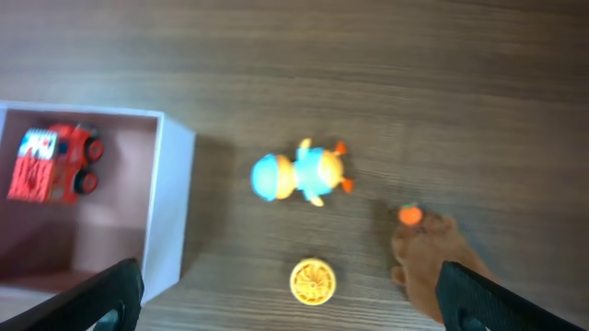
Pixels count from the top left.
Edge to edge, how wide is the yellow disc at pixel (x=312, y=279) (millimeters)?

52

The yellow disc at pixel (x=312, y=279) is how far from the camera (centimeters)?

34.1

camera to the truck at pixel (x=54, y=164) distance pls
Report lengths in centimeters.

33.2

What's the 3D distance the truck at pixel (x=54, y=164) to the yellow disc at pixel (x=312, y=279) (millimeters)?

319

